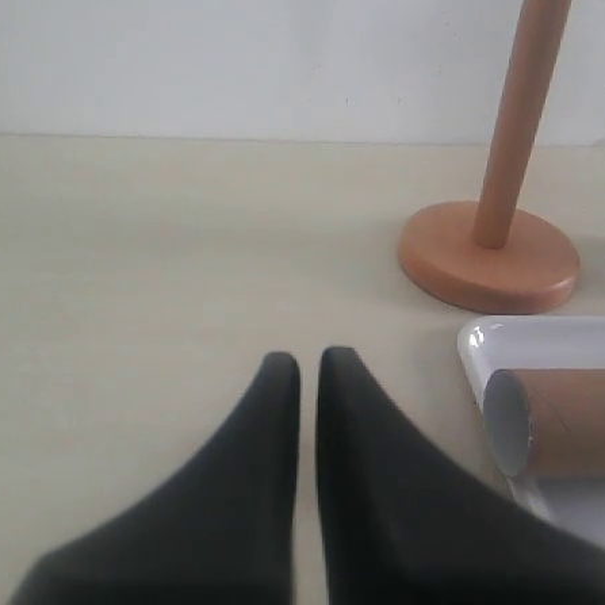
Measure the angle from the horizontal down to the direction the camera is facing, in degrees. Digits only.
36
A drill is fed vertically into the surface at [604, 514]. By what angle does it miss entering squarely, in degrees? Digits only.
2
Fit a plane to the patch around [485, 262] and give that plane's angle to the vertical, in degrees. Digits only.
89
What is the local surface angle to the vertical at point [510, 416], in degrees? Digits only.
4
